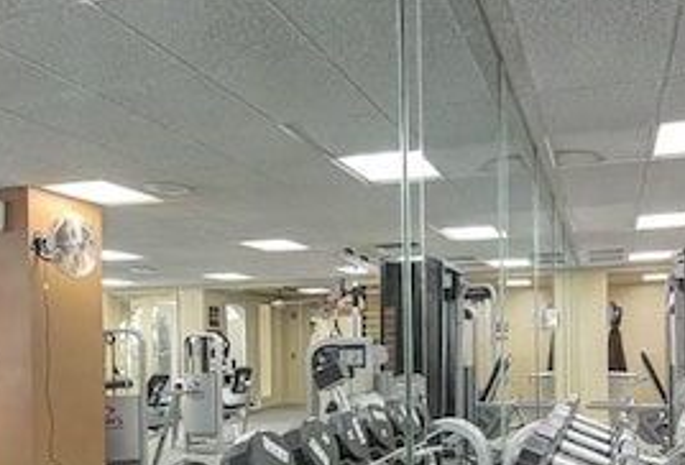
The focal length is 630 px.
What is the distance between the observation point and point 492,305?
5227 mm

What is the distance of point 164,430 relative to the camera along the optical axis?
6.27 m

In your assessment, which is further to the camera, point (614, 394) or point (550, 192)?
point (614, 394)

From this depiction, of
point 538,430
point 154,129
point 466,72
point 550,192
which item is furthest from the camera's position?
point 550,192

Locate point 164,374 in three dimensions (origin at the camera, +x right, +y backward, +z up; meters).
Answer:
(-1.94, -7.66, -1.70)

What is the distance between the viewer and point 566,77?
9.78 feet

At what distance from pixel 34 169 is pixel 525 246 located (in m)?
3.35

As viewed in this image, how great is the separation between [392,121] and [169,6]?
1.22m

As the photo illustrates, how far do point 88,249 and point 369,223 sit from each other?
2252 mm

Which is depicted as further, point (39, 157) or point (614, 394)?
point (614, 394)

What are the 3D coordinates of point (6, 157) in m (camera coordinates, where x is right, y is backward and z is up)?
(-1.98, -4.54, 0.40)

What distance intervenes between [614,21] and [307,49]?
48.7 inches

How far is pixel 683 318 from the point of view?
16.2 ft

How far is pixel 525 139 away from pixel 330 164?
51.5 inches

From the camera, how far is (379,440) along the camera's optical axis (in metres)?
2.43

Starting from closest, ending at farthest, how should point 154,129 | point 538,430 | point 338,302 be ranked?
point 538,430, point 154,129, point 338,302

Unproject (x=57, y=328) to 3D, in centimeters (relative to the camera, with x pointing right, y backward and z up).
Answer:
(-204, -519, -78)

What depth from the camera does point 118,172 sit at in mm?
4783

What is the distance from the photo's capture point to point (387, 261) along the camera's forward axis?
4329 mm

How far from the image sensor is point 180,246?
7.70 m

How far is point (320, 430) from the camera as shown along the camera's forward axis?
219 cm

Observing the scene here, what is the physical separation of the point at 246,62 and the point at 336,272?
20.7 feet

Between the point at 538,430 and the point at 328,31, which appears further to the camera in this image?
the point at 328,31
